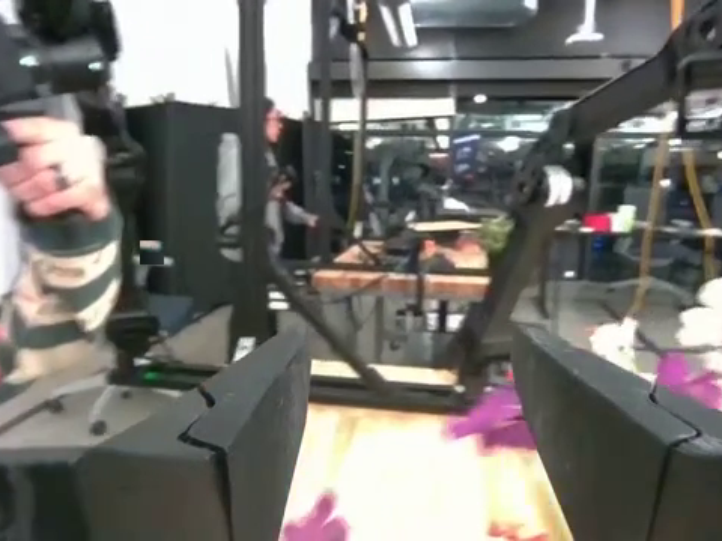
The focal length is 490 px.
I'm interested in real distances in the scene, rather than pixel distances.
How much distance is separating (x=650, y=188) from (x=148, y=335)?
4711 mm

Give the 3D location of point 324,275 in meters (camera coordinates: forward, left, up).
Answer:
(1.846, 0.136, -0.018)

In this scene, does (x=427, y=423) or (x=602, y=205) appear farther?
(x=602, y=205)

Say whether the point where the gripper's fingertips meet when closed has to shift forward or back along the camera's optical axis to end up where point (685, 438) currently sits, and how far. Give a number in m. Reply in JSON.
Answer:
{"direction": "back", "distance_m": 0.051}

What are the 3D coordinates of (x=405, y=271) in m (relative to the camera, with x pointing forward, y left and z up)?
(1.819, -0.167, -0.002)

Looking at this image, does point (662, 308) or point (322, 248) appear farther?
point (662, 308)

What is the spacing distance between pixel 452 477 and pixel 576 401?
0.596 meters

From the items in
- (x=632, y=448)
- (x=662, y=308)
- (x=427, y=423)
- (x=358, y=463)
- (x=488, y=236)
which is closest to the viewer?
(x=632, y=448)

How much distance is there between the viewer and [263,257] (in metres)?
0.788

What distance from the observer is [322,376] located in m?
0.884

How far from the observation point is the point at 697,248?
4239mm

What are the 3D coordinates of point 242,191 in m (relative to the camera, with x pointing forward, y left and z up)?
(0.768, 0.183, 0.124)

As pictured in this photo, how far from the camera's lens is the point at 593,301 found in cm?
458.9

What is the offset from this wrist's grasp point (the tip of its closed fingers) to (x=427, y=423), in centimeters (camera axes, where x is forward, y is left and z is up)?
(64.6, -9.0, -21.8)

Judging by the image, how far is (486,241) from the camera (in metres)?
1.896

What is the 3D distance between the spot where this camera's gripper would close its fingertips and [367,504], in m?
0.526

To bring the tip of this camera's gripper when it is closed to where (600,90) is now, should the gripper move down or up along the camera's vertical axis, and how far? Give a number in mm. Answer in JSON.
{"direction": "up", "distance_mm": 212}

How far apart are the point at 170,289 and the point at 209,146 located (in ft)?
3.783

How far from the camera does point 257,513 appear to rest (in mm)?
74

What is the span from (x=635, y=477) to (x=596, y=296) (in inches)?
202.84

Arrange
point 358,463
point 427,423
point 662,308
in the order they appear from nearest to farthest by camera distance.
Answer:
point 358,463, point 427,423, point 662,308

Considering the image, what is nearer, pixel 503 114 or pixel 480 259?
pixel 480 259

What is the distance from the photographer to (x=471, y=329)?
757mm

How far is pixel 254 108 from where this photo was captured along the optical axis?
0.743 metres

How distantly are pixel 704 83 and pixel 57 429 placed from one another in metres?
2.754

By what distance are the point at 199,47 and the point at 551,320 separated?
363.9 cm

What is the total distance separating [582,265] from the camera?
4.556 metres
